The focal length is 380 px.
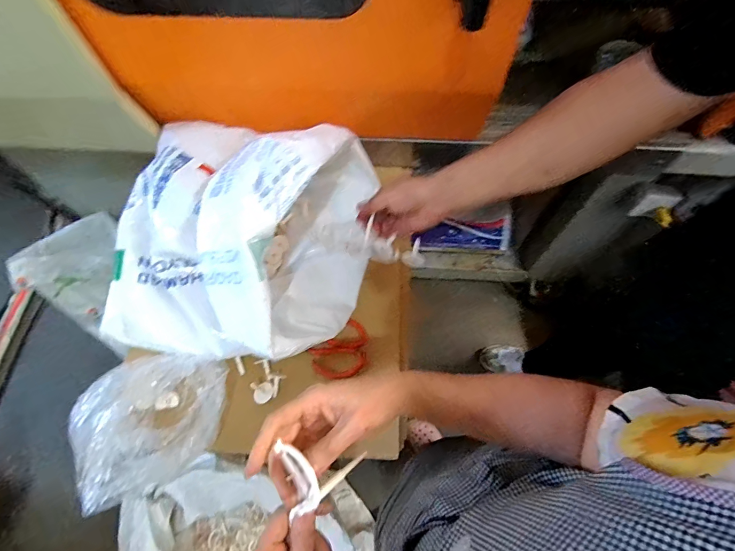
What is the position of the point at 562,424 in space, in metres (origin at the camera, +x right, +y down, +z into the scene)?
(0.187, 0.143, 0.360)

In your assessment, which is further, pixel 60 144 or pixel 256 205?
pixel 60 144

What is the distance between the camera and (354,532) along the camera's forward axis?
44.81 inches

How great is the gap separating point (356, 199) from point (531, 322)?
0.99 m

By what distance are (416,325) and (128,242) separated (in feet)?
3.99

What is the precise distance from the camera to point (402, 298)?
156.8 centimetres

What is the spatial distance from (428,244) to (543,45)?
672 millimetres

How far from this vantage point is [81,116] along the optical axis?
121.7cm

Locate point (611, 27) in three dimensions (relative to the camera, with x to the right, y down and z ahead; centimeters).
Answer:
(50.2, -51.1, 77.2)

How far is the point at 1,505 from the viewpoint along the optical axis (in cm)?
113.5

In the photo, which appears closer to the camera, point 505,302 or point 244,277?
point 244,277

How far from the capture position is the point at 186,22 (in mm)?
608

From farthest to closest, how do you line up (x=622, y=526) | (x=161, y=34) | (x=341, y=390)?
(x=161, y=34) → (x=341, y=390) → (x=622, y=526)

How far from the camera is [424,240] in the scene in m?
1.37

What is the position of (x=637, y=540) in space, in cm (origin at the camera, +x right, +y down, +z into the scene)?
(15.0, 14.7, 20.8)

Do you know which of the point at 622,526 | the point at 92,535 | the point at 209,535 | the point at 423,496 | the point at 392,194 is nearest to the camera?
the point at 622,526

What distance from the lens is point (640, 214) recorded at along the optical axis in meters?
0.95

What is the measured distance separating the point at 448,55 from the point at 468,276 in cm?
97.5

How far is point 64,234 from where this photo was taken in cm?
112.5

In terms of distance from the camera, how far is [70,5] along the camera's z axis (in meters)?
0.50

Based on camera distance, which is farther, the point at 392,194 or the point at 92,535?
the point at 92,535

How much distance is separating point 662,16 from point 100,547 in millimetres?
2085

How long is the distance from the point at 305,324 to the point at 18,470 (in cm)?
128.0
